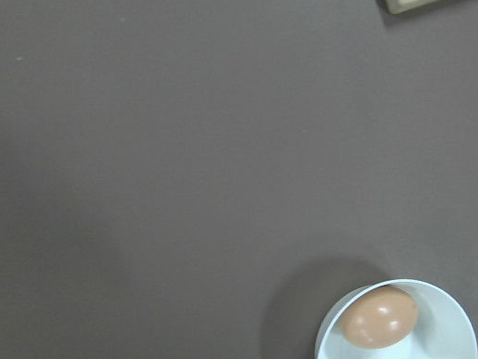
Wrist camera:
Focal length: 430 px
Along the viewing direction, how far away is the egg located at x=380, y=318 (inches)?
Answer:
11.9 in
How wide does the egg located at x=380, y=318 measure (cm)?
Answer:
5.5 cm
